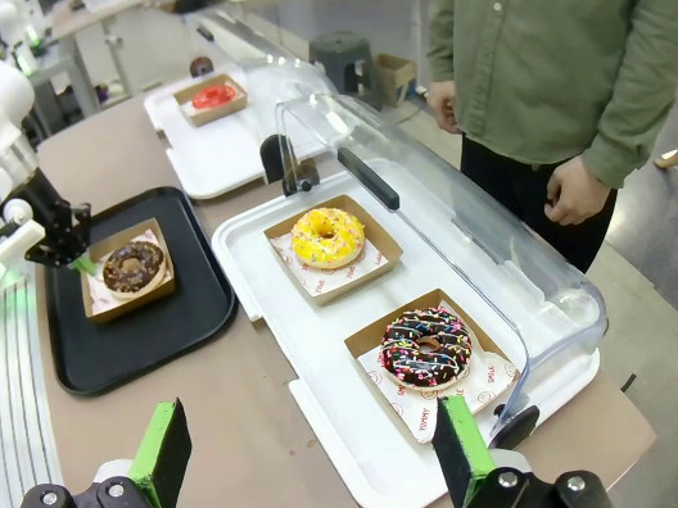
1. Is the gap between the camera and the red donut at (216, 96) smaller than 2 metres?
yes
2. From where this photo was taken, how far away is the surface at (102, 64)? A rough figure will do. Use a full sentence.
The distance from the camera to the surface at (102, 64) is 3.30 metres.
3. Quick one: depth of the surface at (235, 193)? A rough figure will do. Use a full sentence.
The surface at (235, 193) has a depth from the camera of 0.73 metres.
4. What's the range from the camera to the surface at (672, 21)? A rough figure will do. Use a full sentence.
The surface at (672, 21) appears at a camera distance of 0.40 metres.
